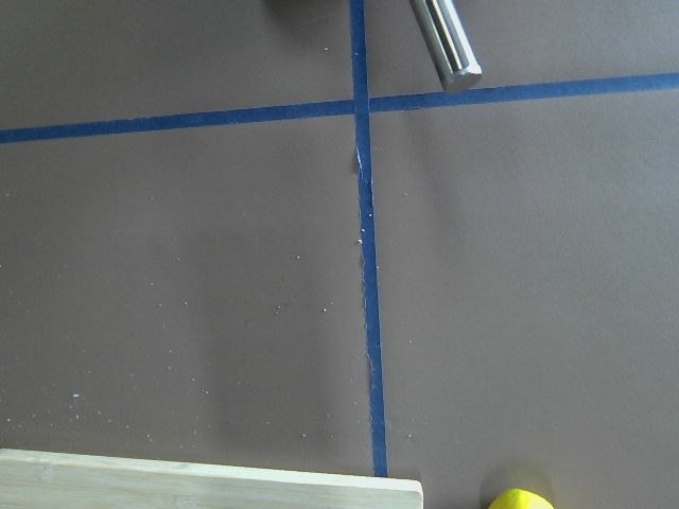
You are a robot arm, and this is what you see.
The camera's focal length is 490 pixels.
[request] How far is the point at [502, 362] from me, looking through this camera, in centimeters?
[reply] 34.6 centimeters.
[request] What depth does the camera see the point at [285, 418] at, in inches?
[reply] 14.3 inches.
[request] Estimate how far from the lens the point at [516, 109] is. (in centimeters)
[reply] 33.6 centimeters.
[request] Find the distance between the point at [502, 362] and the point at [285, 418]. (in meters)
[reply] 0.162 meters.
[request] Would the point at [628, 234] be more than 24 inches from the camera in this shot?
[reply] No.
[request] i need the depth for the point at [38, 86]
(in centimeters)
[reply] 36.8 centimeters.
